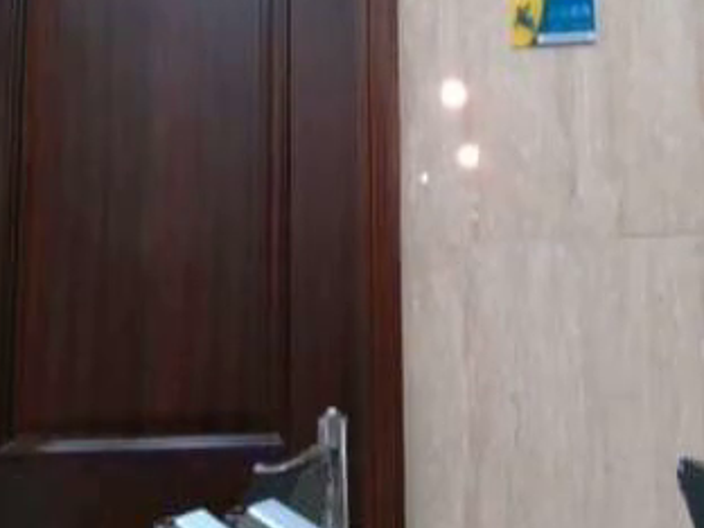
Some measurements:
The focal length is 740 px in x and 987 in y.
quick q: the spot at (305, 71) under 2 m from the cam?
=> yes
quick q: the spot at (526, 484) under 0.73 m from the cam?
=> no
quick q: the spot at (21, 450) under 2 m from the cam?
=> yes
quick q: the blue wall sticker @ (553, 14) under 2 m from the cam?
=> yes
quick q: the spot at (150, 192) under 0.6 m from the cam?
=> no
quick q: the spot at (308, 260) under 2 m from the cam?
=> yes
